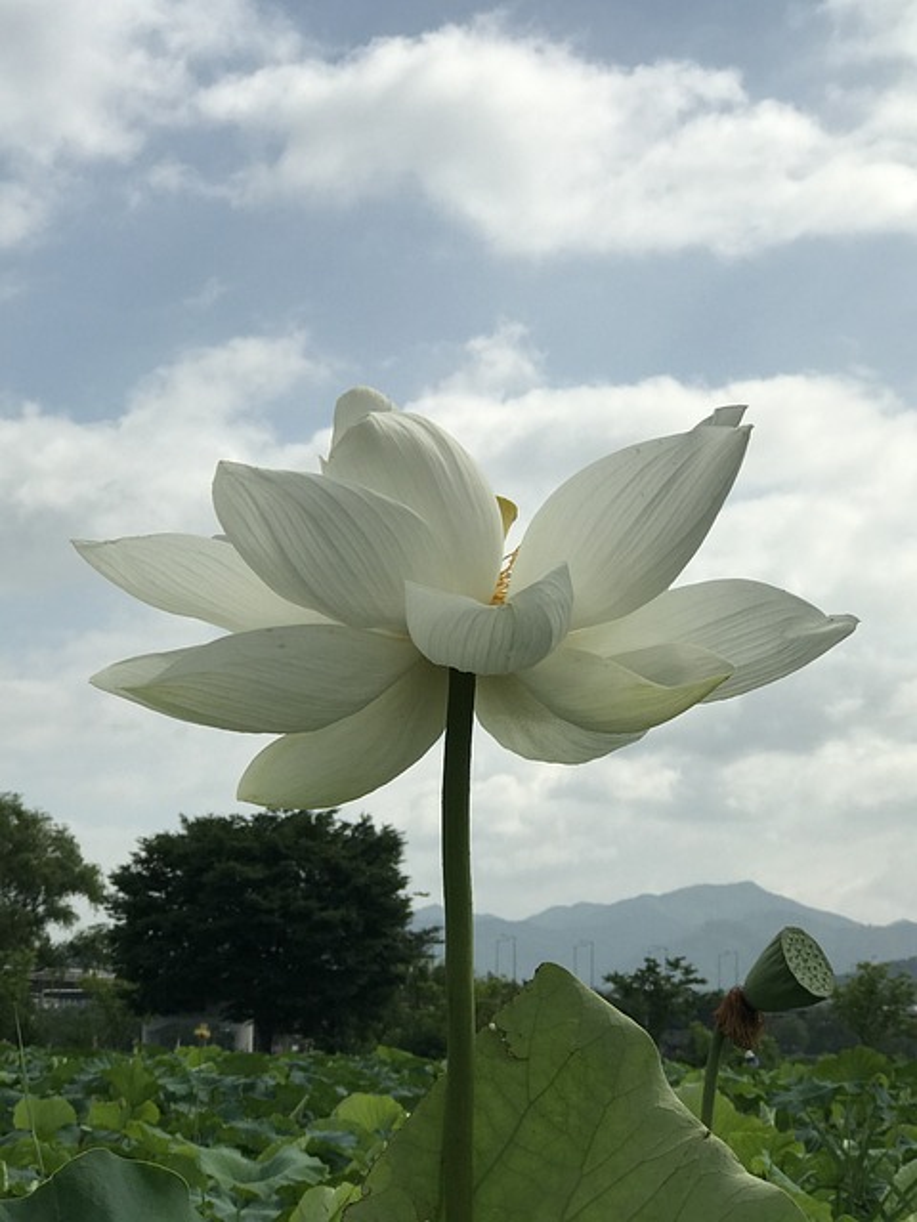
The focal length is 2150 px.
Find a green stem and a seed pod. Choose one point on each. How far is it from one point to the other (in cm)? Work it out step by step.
Green stem: at (711, 1077), depth ~ 91.0 cm
Seed pod: at (776, 986), depth ~ 89.0 cm
Gap in the image plane ~ 4.9 cm
Depth gap = 91.0 - 89.0 = 2.0 cm
Distance = sqrt(gap in the image plane**2 + depth gap**2) = sqrt(4.9**2 + 2.0**2) = 5.3 cm
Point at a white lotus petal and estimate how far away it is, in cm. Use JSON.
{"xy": [266, 678], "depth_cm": 71.3}
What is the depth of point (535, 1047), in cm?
74.2
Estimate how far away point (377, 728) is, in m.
0.778
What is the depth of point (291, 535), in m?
0.722
